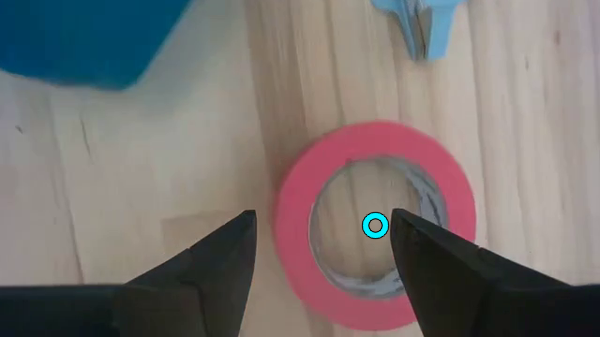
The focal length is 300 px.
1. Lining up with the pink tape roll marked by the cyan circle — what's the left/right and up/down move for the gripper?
3.9 cm right, then 4.5 cm down.
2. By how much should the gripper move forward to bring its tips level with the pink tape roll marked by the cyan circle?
~7.3 cm.
